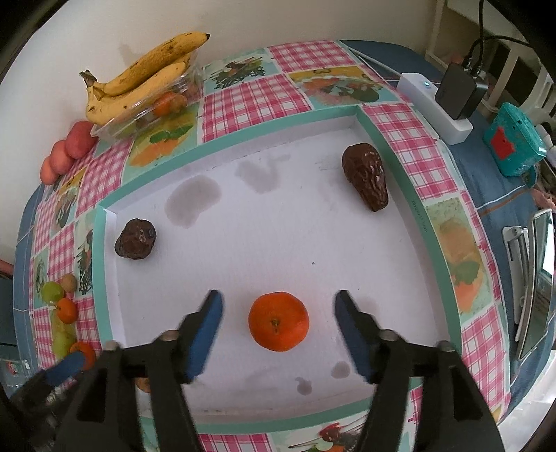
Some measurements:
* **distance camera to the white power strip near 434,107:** 16.9 centimetres
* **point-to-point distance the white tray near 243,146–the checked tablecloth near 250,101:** 9.0 centimetres
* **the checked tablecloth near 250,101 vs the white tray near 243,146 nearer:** The white tray
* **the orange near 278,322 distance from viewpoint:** 12.0 centimetres
